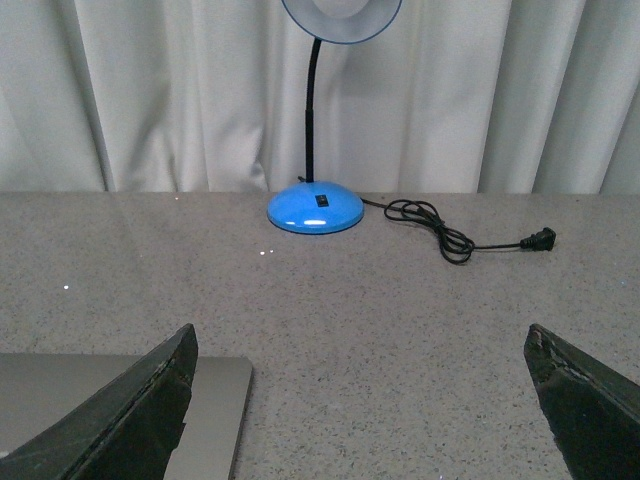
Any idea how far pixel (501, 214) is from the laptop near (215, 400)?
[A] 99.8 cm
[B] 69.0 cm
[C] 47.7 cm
C

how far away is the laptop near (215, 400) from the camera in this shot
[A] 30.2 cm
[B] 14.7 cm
A

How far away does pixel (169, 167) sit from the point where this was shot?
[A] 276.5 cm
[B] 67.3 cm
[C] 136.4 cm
B

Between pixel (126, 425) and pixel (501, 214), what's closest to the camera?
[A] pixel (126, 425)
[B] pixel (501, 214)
A

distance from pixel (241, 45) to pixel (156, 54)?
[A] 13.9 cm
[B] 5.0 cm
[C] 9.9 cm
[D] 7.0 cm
A

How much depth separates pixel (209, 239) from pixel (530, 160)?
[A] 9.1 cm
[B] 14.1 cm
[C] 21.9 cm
A

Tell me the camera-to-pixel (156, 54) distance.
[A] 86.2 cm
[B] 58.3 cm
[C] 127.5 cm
B

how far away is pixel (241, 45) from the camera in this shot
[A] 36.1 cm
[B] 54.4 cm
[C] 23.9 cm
B

